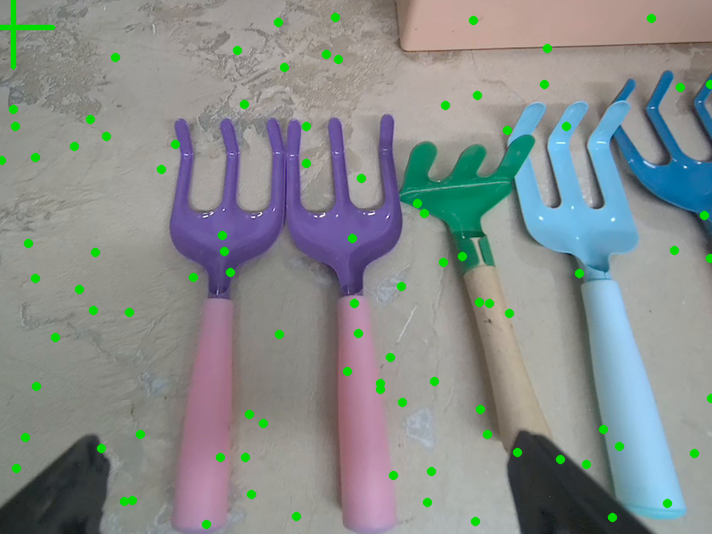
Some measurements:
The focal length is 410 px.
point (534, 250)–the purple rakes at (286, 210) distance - 154 millimeters
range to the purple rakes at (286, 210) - 260 millimeters
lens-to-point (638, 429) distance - 217 millimeters
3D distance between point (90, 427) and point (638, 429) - 275 millimeters
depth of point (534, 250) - 263 millimeters
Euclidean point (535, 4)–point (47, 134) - 343 millimeters
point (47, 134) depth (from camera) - 270 millimeters
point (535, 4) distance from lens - 264 millimeters
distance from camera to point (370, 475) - 203 millimeters
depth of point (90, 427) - 220 millimeters
